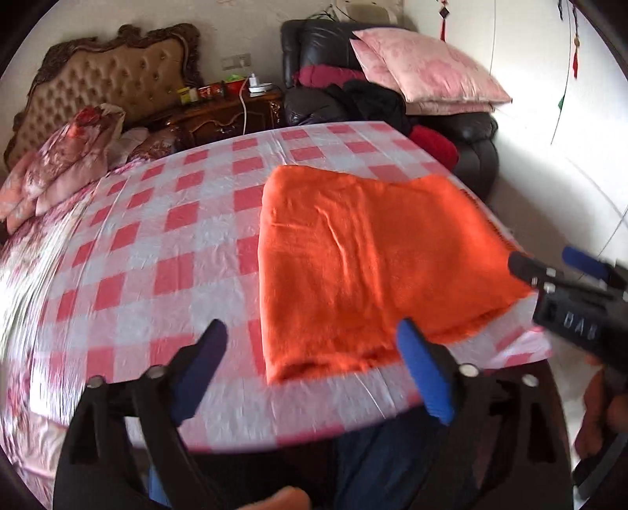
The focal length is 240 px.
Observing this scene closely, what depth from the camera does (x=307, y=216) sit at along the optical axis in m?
0.28

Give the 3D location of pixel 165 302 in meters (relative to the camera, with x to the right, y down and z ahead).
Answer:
(-0.173, 0.052, 0.245)

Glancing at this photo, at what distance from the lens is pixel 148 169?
0.47m

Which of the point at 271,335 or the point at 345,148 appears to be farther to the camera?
the point at 345,148

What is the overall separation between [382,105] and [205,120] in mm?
785

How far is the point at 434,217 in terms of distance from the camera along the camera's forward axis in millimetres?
270

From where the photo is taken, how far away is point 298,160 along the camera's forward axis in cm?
42.7

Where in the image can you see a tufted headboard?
(102, 82)

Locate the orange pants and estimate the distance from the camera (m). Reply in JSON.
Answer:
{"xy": [364, 267], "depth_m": 0.234}

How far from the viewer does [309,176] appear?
304mm

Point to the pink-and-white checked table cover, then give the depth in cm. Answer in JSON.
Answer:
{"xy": [165, 219], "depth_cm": 34.1}

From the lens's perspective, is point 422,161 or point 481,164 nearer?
point 422,161

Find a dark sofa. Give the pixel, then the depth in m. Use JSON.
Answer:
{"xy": [463, 130], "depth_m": 0.757}

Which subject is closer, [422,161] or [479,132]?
[422,161]

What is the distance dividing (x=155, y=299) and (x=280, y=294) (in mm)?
162

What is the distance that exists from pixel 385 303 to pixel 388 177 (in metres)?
0.26

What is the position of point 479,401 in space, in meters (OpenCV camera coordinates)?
(0.049, 0.042, 0.050)

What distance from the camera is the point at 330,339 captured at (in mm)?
190

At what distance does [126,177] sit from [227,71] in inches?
43.60

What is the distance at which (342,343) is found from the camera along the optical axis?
0.19m

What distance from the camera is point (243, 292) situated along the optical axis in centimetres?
25.4
